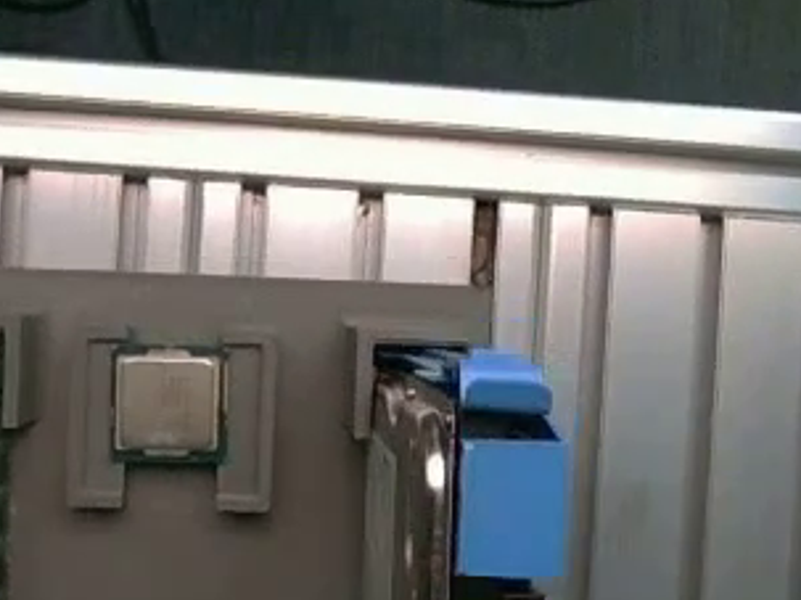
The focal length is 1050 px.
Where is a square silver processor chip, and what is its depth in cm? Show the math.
Pixel: (165, 387)
Edge pixels: (114, 404), (223, 404)
Apparent span = 223 − 114 = 109 px
Actual span ≈ 3.4 cm
Distance from the camera = focal length × actual span ÷ apparent span = 1050 × 3.4 ÷ 109 = 32.8 cm
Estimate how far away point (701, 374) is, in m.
0.366
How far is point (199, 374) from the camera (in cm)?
33.4
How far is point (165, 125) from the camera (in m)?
0.357
